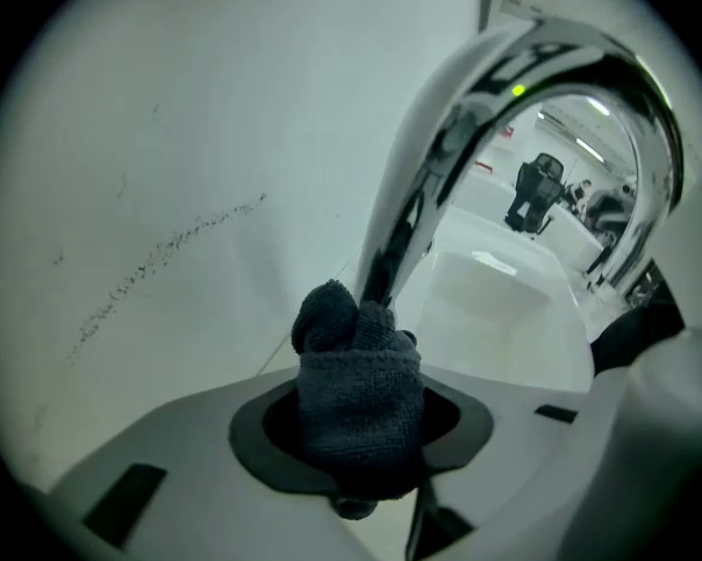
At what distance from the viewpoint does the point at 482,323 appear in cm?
35.6

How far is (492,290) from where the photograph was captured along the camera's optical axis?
1.125 ft

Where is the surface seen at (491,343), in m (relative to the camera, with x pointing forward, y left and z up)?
(0.326, -0.321, -0.147)

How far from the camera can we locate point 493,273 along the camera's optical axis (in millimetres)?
334

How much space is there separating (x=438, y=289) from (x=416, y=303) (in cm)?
13.0

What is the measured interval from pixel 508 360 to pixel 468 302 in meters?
0.17

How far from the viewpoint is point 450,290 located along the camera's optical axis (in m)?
0.38

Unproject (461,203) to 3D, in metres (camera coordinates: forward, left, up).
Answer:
(0.769, -0.572, 0.397)

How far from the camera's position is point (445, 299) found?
1.285 ft

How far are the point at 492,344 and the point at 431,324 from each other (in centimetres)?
15.9

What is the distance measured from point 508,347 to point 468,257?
0.782 ft

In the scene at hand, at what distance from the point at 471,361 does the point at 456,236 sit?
0.972ft

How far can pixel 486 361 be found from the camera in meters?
0.30

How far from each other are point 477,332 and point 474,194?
28.67 inches

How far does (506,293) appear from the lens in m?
0.33

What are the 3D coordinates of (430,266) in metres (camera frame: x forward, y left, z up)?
(0.340, -0.164, 0.029)

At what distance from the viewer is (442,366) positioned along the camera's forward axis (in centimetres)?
30.5

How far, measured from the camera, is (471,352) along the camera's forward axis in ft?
1.04
